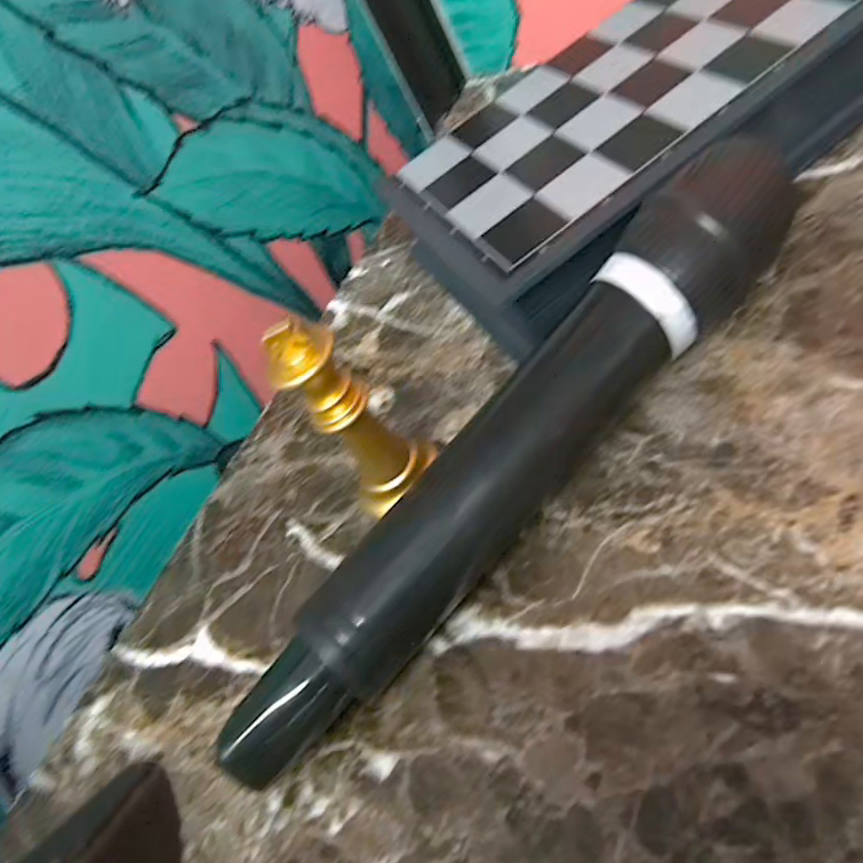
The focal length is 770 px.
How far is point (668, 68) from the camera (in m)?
0.314
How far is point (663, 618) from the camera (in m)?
0.203
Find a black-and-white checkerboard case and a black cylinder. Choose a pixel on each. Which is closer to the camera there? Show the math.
Black-and-white checkerboard case: pixel (679, 90), depth ≈ 30.0 cm
Black cylinder: pixel (508, 433), depth ≈ 22.3 cm
Comparison: 22.3 < 30.0
Answer: black cylinder
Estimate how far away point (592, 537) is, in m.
0.227
